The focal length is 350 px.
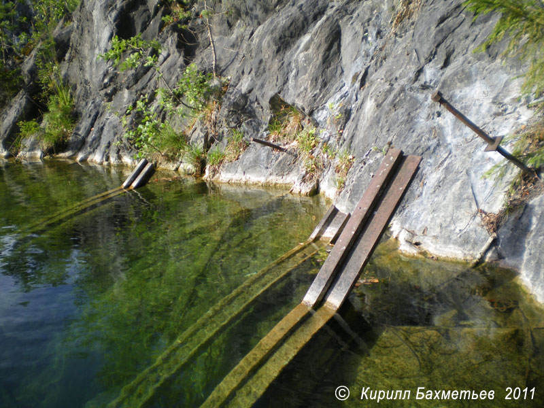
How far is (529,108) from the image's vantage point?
372 centimetres

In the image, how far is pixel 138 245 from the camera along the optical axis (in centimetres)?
493

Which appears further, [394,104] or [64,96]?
[64,96]

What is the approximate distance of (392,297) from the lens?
10.4 ft

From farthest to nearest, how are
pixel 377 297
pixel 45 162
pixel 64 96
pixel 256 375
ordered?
1. pixel 64 96
2. pixel 45 162
3. pixel 377 297
4. pixel 256 375

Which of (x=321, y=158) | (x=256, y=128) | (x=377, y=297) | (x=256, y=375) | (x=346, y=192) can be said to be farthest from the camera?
(x=256, y=128)

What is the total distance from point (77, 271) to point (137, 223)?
6.44 ft

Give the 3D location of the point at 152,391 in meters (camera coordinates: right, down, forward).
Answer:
(-0.78, 1.23, 2.28)

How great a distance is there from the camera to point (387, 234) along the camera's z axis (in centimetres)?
453

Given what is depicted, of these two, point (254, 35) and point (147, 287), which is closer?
point (147, 287)

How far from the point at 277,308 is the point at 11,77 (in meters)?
24.6

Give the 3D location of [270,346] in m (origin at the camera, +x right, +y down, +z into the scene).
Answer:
(-0.01, 0.99, 2.41)

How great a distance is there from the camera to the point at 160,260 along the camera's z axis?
4348 mm

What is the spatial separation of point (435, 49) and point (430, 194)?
2408 mm

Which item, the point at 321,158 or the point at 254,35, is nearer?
the point at 321,158

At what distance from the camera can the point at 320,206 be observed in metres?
6.39

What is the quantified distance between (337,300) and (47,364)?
2.27 metres

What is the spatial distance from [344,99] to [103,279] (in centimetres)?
600

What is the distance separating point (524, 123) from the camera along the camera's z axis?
3.69m

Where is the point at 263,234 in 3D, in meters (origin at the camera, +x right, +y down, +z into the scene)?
(-0.13, 0.45, 5.14)

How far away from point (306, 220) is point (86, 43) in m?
18.9

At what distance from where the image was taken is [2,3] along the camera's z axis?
73.9 ft

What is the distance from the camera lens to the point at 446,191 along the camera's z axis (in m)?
4.10
